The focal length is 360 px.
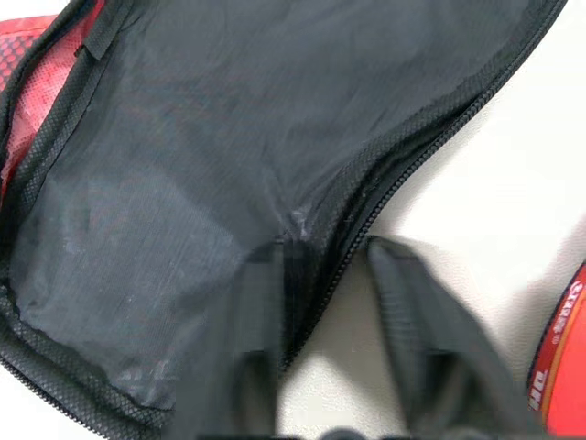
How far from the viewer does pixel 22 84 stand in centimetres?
14.8

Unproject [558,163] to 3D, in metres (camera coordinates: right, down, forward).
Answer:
(0.081, -0.017, 0.107)

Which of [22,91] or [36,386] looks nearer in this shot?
[36,386]

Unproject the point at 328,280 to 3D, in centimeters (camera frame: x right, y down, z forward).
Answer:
(1.0, 1.5, 9.0)

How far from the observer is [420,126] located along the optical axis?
0.317 ft

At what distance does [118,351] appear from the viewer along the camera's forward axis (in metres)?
0.10

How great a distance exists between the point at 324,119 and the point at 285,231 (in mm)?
38

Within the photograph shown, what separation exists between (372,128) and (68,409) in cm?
11.4

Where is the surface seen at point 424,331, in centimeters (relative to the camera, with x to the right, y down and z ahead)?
(2.5, 2.1, 6.7)

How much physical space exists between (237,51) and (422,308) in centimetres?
10.6

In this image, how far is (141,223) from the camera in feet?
0.38

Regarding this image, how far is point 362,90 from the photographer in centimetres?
11.1

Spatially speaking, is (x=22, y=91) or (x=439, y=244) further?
(x=22, y=91)

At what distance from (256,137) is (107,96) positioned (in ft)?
0.20

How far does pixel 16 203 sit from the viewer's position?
0.12 meters

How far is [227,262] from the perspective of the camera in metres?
0.10

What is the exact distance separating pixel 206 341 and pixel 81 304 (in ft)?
0.22

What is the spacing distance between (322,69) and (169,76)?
5.7 centimetres

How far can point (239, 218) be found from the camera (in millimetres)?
108

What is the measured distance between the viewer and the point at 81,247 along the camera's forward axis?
0.384 feet
